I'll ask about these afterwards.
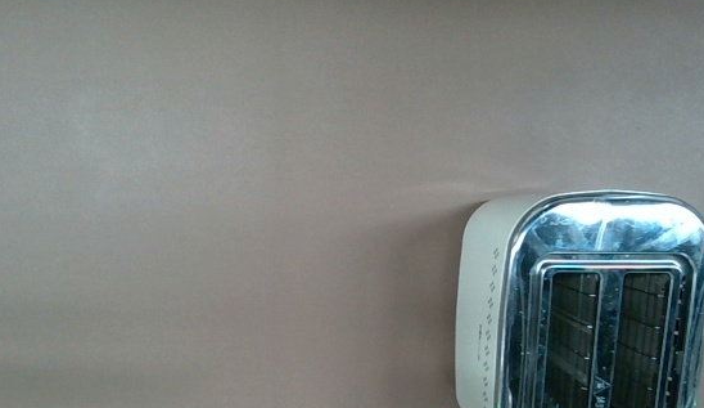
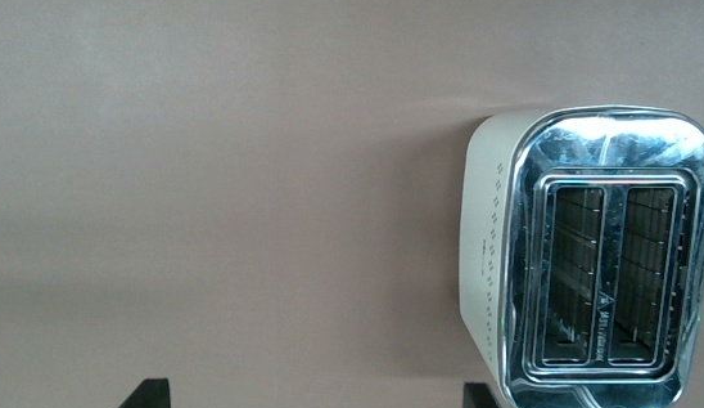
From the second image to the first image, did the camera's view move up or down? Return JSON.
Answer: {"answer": "up"}
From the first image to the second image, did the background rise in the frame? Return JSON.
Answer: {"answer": "yes"}
